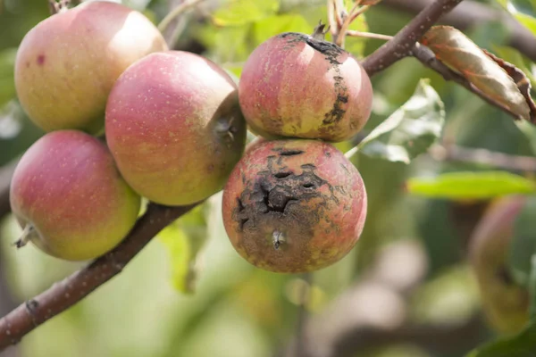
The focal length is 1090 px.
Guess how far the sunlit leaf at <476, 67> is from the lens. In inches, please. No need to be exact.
19 inches.
